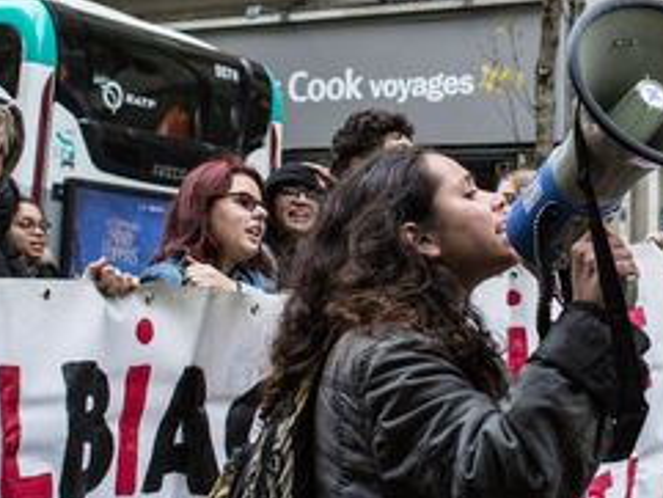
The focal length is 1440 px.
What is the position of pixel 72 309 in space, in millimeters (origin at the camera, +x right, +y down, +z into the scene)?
(-566, 134, 3205)

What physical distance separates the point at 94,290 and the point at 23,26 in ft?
23.4

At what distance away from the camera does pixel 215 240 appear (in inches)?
173

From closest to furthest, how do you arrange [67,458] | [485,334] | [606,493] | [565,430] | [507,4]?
[565,430] → [485,334] → [67,458] → [606,493] → [507,4]

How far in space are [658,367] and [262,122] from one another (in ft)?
26.0

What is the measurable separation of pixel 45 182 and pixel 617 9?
8.43 m

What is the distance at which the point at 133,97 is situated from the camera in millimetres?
11142

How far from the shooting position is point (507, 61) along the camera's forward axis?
55.0 feet

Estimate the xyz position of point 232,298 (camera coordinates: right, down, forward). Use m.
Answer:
(-0.25, 0.13, 3.66)

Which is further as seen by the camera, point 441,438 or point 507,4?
point 507,4

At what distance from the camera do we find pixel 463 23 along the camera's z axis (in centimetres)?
1715

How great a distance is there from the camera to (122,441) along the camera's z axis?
3350 mm

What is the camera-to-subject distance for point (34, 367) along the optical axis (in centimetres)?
310

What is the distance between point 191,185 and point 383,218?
7.51 ft

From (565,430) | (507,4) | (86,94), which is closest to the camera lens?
(565,430)

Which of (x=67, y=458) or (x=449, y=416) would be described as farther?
(x=67, y=458)

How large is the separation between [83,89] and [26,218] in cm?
655

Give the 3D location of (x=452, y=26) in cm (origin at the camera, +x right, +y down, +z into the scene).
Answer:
(144, -263, 1720)

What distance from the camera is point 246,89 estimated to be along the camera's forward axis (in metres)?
12.5

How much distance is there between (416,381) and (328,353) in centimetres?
21

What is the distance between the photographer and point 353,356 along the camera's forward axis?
205cm

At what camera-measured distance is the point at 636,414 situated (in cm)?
198

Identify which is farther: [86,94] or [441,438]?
[86,94]
